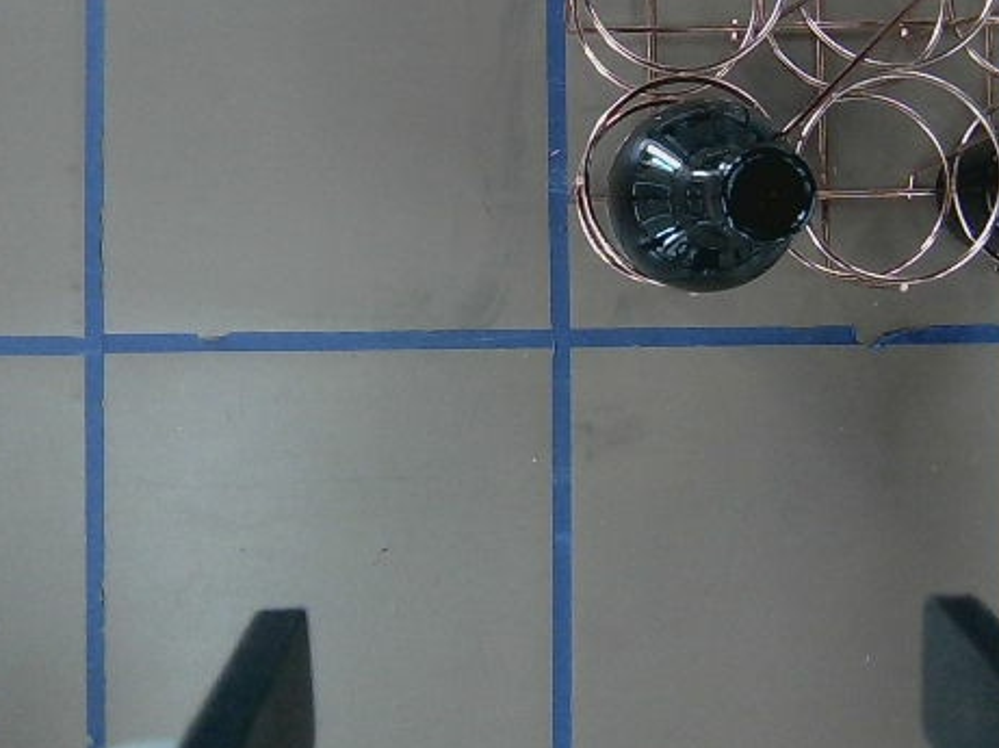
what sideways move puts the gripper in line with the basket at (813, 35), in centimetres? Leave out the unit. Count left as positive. -13.1
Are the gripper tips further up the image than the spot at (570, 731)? Yes
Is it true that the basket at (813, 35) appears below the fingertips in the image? No
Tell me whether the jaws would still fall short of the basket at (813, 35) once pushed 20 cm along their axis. Yes
